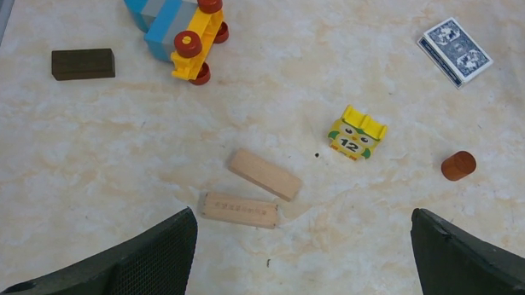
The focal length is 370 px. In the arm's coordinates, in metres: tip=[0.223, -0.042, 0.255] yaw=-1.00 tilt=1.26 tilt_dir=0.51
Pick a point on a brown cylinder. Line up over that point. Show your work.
Brown cylinder: pixel (459, 164)
Spot straight below the gripper: (258, 278)
Gap right in the image ≈ 0.223 m
Gap up in the image ≈ 0.131 m
Image right, in the arm's axes = (cos(yaw), sin(yaw)) = (cos(-1.00), sin(-1.00)) = (0.540, -0.841)
Image up, in the arm's axes = (-sin(yaw), cos(yaw)) = (0.841, 0.540)
Move = gap right × image right + gap up × image up = 0.223 × (0.540, -0.841) + 0.131 × (0.841, 0.540) = (0.231, -0.117) m
New position = tip + move = (0.223, -0.042) + (0.231, -0.117) = (0.454, -0.159) m
Length of the move = √(0.231² + (-0.117)²) = 0.259 m
Lined up before the move (within 0.02 m)? 0.259 ≥ 0.02, so no
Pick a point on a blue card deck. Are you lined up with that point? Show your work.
Blue card deck: pixel (459, 57)
Spot straight below the gripper: (258, 278)
Gap right in the image ≈ 0.255 m
Gap up in the image ≈ 0.294 m
Image right, in the arm's axes = (cos(yaw), sin(yaw)) = (cos(-1.00), sin(-1.00)) = (0.540, -0.841)
Image up, in the arm's axes = (-sin(yaw), cos(yaw)) = (0.841, 0.540)
Move = gap right × image right + gap up × image up = 0.255 × (0.540, -0.841) + 0.294 × (0.841, 0.540) = (0.385, -0.056) m
New position = tip + move = (0.223, -0.042) + (0.385, -0.056) = (0.608, -0.098) m
Length of the move = √(0.385² + (-0.056)²) = 0.389 m
Lined up (within 0.02 m)? 0.389 ≥ 0.02, so no
